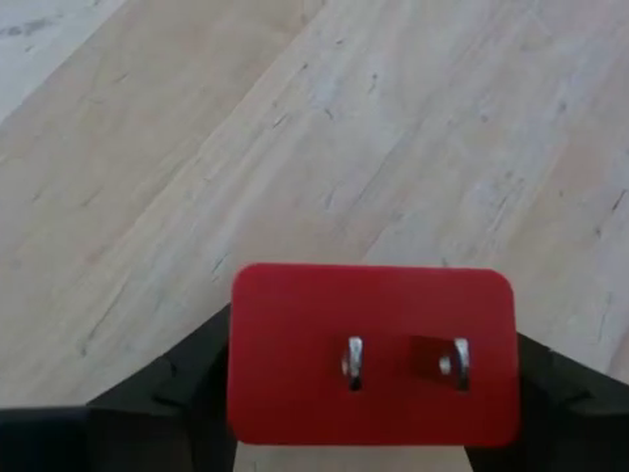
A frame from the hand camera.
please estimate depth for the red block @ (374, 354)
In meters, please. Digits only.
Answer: 0.061
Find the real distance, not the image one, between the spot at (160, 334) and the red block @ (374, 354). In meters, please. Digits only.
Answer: 0.069
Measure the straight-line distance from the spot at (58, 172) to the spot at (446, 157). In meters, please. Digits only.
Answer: 0.111
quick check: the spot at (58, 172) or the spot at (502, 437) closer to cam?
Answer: spot at (502, 437)
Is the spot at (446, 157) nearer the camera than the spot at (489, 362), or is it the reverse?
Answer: spot at (489, 362)
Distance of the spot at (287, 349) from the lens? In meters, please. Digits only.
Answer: 0.060
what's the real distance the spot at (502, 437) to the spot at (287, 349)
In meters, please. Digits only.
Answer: 0.034
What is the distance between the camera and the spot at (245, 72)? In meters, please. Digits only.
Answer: 0.125
